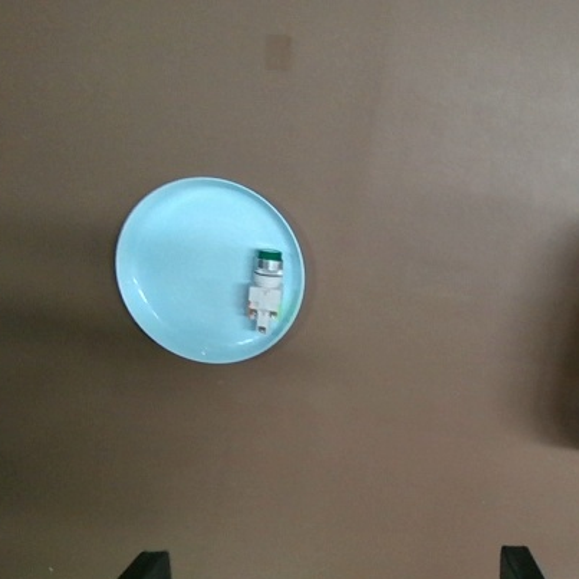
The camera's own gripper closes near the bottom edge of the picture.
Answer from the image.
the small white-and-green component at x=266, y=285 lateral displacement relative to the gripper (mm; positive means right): -94
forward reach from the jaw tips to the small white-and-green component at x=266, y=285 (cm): 38.5
